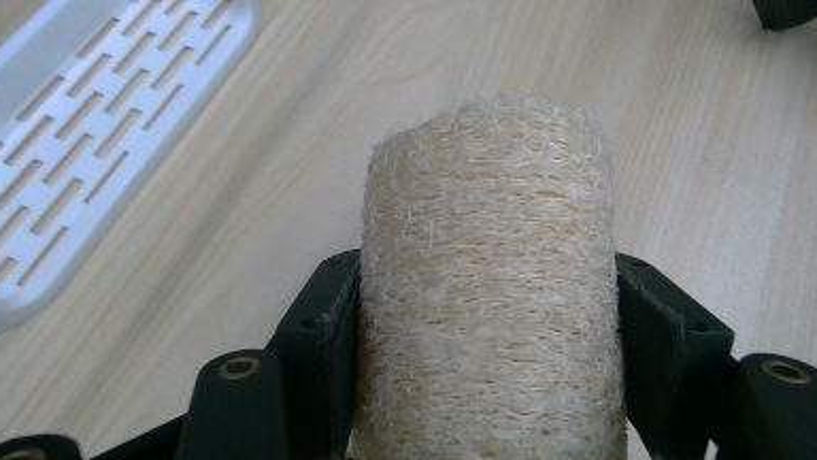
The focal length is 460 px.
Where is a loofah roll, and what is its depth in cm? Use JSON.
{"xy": [492, 409], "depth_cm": 5.4}
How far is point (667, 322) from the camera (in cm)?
7.0
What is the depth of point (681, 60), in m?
0.173
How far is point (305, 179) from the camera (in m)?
0.158
